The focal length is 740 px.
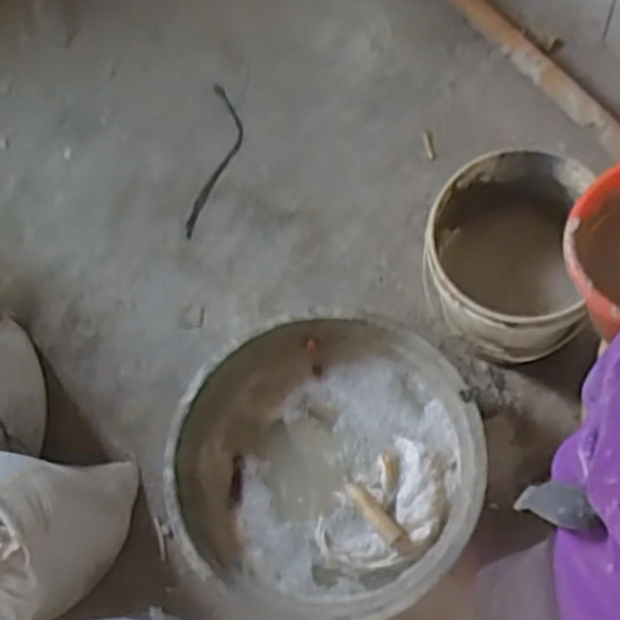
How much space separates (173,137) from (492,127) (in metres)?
0.65

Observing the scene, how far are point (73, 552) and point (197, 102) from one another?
93.1 centimetres

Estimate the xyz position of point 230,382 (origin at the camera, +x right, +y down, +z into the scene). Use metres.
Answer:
(-0.137, 0.132, 1.316)

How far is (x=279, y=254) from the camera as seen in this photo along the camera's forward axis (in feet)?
4.79

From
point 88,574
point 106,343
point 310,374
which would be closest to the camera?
point 88,574

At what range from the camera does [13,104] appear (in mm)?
1604

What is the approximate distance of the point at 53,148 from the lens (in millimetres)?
1578

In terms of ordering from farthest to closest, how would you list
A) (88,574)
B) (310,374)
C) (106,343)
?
(106,343)
(310,374)
(88,574)

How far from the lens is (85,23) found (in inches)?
66.14

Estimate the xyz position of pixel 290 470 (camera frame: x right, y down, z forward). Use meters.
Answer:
(-0.030, 0.279, 1.258)

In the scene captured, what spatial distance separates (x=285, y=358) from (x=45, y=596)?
1.752 feet

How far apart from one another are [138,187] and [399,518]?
0.85m

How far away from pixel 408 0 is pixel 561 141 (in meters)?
0.44

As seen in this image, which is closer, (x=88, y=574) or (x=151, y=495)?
(x=88, y=574)

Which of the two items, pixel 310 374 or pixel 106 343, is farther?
pixel 106 343

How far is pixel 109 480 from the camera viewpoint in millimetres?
1272

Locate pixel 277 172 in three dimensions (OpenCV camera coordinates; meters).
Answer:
(-0.059, -0.275, 1.540)

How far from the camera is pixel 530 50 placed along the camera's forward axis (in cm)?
140.9

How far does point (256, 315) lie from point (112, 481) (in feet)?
1.34

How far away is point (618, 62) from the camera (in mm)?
1363

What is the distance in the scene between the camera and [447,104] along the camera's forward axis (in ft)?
4.94

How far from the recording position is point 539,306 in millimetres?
1218

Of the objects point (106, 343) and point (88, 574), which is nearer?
point (88, 574)
